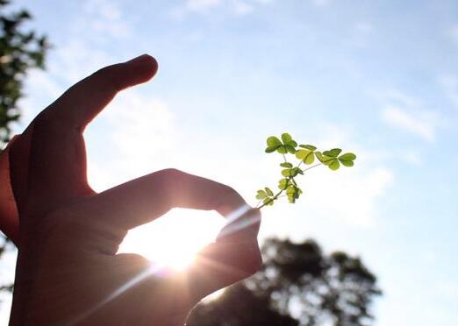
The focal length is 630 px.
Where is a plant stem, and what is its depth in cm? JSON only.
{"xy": [289, 180], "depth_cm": 26.4}
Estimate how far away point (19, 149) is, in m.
0.227
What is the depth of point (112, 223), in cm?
20.0
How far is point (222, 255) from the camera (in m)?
0.191
